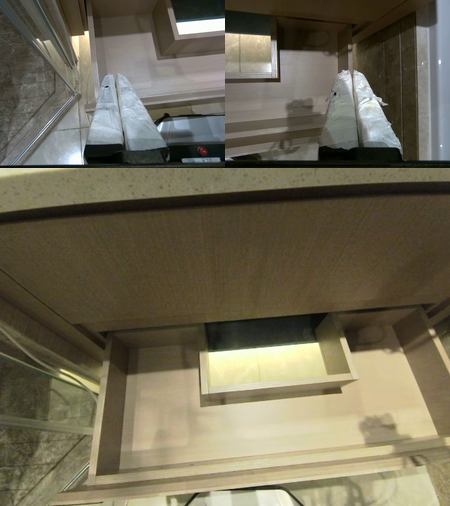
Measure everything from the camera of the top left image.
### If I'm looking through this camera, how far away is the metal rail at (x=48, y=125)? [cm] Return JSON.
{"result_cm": 65.0}

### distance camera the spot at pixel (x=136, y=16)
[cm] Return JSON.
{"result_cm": 61.1}

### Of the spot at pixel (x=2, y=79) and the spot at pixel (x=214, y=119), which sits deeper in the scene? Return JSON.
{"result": "spot at pixel (x=2, y=79)"}

